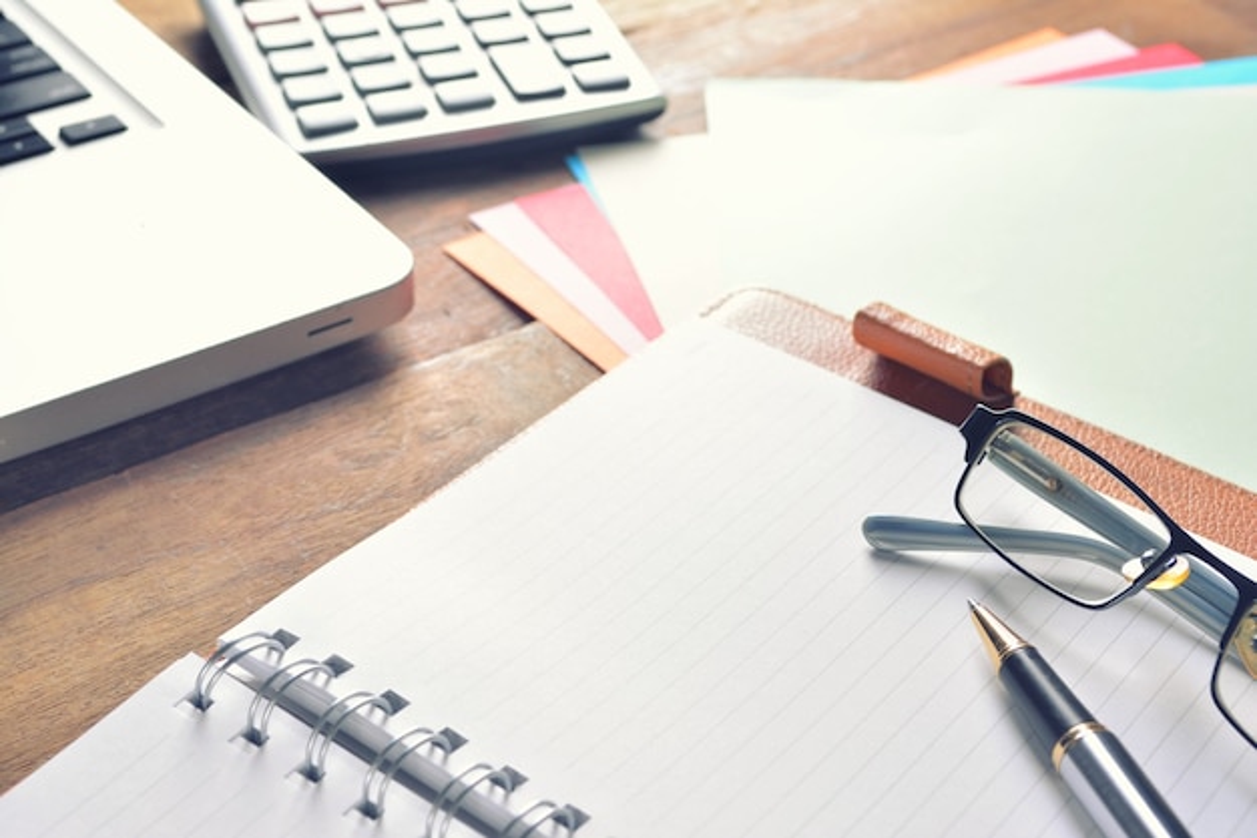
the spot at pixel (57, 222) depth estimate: 51.5 centimeters.
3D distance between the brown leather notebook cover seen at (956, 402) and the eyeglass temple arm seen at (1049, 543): 5.3 centimeters.
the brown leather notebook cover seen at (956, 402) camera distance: 49.7 centimeters.
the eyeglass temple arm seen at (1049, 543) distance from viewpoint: 45.6 centimeters.
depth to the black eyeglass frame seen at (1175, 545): 43.9 centimeters.
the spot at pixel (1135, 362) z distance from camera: 52.6 centimeters.
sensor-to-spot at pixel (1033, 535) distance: 45.8 centimeters.
